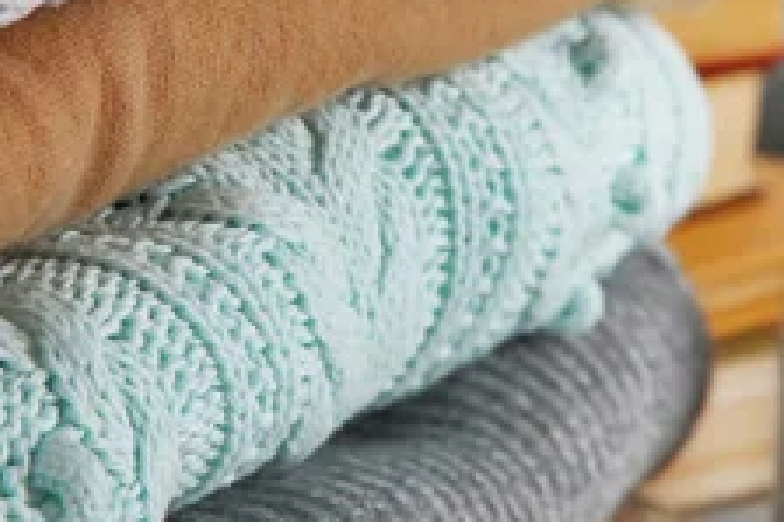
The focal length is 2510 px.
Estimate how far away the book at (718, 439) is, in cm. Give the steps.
Edge pixels: (777, 336), (677, 514)
Physical size ~ 4.5 cm
Size in pixels = sqrt((777 - 677)**2 + (514 - 336)**2) = 204 px
Distance = focal length * physical size / size in pixels = 2510 * 4.5 / 204 = 55.4 cm
